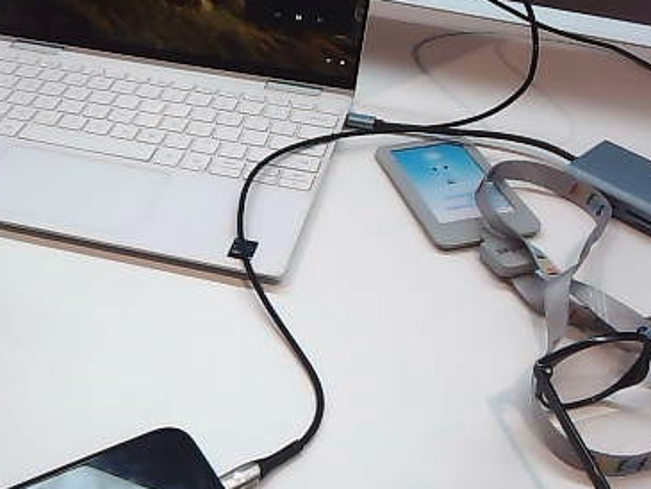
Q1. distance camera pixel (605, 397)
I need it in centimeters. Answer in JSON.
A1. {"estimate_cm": 40.3}

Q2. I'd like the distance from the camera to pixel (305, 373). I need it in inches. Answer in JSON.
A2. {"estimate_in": 16.0}

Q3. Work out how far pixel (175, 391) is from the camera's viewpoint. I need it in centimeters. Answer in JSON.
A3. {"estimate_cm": 38.9}

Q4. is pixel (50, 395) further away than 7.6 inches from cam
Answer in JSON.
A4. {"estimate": true}

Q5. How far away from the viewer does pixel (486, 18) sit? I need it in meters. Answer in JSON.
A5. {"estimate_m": 0.741}

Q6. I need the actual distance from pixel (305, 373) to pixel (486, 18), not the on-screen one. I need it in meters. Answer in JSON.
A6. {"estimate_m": 0.449}

